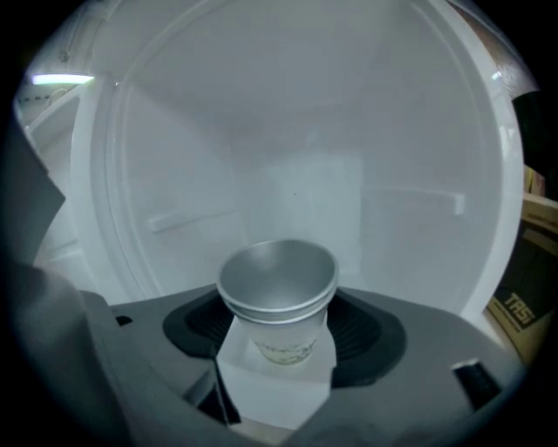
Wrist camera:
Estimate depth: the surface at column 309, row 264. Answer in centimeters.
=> From the viewpoint of this photo, the surface at column 309, row 264 is 9.1 cm away.
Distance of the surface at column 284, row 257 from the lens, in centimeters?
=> From where the picture was taken, the surface at column 284, row 257 is about 9.7 cm away.
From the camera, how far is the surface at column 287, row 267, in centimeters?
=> The z-distance from the camera to the surface at column 287, row 267 is 9.7 cm.
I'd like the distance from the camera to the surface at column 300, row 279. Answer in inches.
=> Along the camera's viewing axis, the surface at column 300, row 279 is 3.7 in out.
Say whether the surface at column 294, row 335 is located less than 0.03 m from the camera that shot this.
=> No
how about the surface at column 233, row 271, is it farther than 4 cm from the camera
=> Yes
